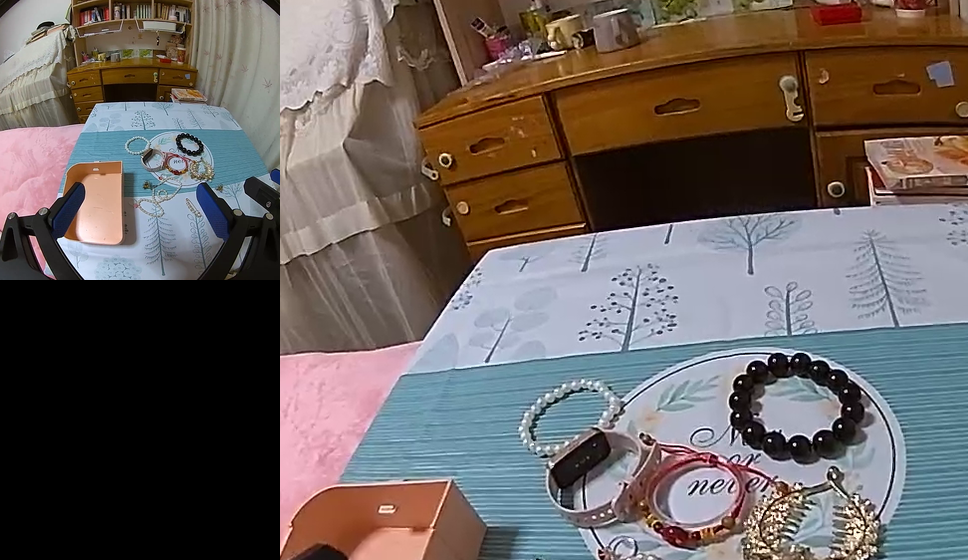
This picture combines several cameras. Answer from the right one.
1. The spot at pixel <660, 105> and the peach tray at pixel <395, 550>: distance? Measure in inches.
They're about 38.8 in apart.
2. Find the real distance, not the image one, between the spot at pixel <705, 429> and the spot at pixel <826, 252>. Measure in inches.
Around 8.9 in.
3. Say the depth of the peach tray at pixel <395, 550>. Measure in inches.
Looks like 14.3 in.
4. Checking: how far is the spot at pixel <826, 252> from my camera right now? Measure in inches.
20.5 in or so.
5. camera to the spot at pixel <504, 390> longer than camera to the spot at pixel <703, 489>?
Yes.
6. Work out whether the spot at pixel <705, 429> or the spot at pixel <660, 105> is the more distant one.
The spot at pixel <660, 105> is the more distant one.
7. Depth estimate for the spot at pixel <575, 219>, please. Measure in inches.
Maybe 53.7 in.
